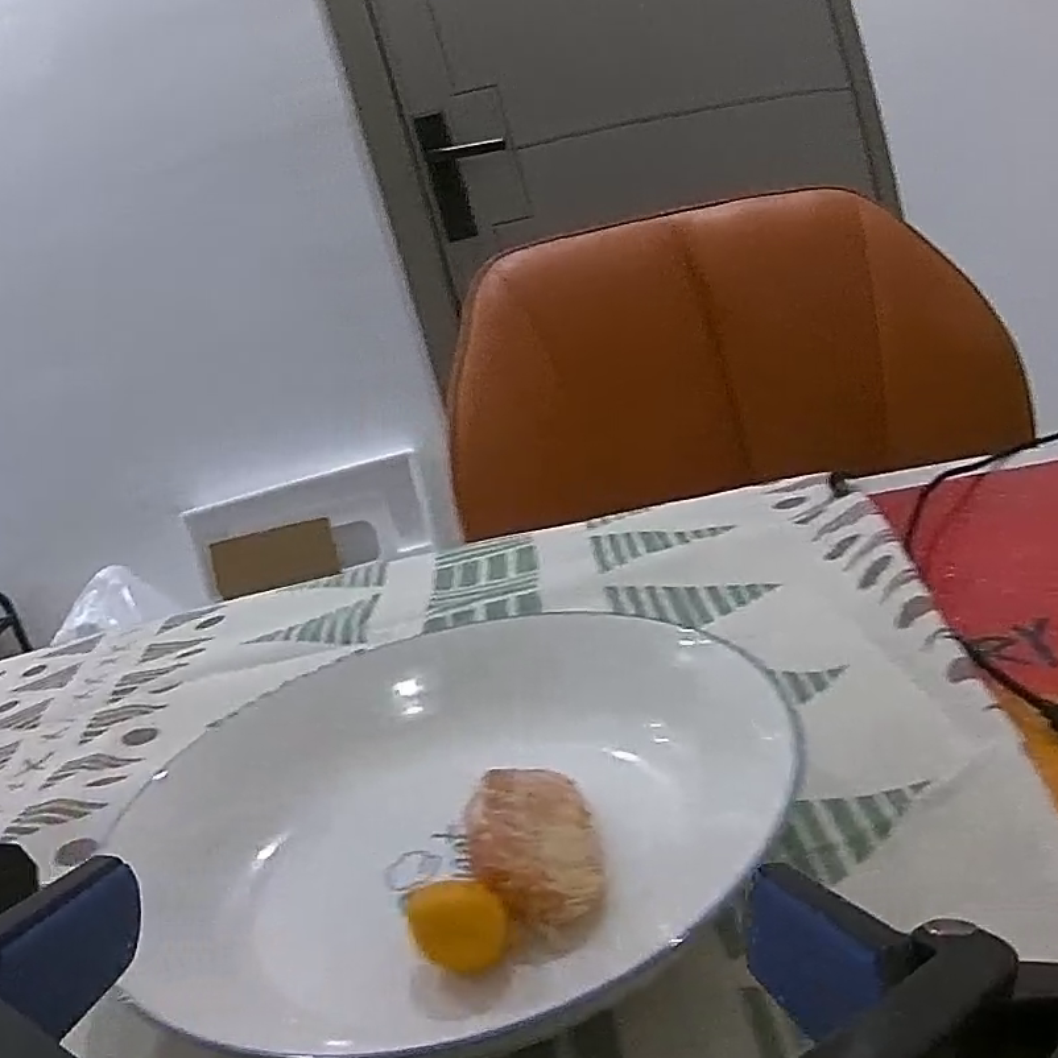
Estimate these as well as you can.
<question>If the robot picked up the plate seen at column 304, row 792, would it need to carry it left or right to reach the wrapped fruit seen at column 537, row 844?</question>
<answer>right</answer>
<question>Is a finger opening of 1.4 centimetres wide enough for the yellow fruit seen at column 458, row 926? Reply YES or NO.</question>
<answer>NO</answer>
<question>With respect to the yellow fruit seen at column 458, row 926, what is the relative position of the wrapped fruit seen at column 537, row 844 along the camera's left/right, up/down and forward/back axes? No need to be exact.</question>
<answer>right 2 centimetres, up 2 centimetres and forward 2 centimetres</answer>
